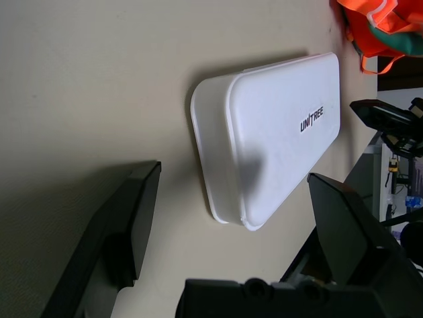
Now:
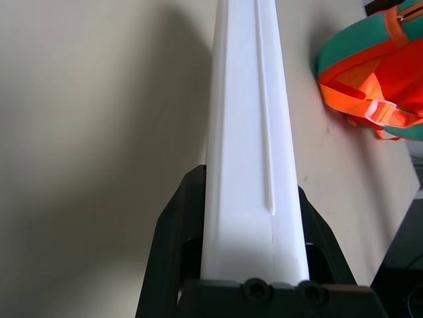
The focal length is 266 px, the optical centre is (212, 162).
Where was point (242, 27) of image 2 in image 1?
out of view
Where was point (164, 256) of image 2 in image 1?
on the gripper
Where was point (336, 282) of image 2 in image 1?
on the gripper
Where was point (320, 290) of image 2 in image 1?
on the gripper
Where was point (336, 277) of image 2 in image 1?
on the gripper
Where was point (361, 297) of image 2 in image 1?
on the gripper
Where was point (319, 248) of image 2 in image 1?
on the gripper
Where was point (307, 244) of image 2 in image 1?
on the gripper
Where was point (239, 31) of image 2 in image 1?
out of view
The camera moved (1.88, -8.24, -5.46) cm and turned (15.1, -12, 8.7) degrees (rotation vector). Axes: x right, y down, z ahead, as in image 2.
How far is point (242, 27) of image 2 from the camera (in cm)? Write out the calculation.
Same point in image 1: out of view, so can't triangulate
Depth by eye ≈ 12.1 cm
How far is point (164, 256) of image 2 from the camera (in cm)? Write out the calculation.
Same point in image 1: it moves with the camera, so can't triangulate
Depth by eye ≈ 7.5 cm
